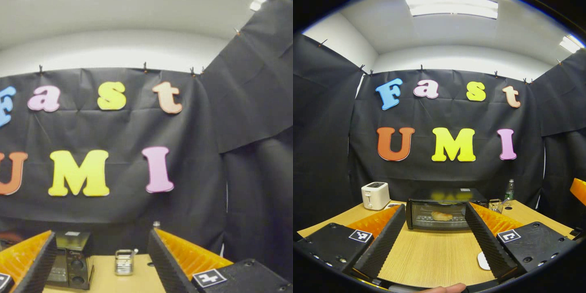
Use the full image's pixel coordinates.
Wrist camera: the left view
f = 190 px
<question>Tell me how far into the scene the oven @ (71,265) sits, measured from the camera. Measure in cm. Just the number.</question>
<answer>40.1</answer>
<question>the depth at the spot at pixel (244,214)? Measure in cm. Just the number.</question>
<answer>84.6</answer>
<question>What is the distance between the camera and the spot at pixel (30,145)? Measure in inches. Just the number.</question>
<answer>39.1</answer>
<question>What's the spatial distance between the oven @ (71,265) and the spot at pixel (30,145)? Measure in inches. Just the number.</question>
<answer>35.3</answer>
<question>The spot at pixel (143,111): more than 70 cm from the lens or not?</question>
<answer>yes</answer>
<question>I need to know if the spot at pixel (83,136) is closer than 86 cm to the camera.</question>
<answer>no</answer>
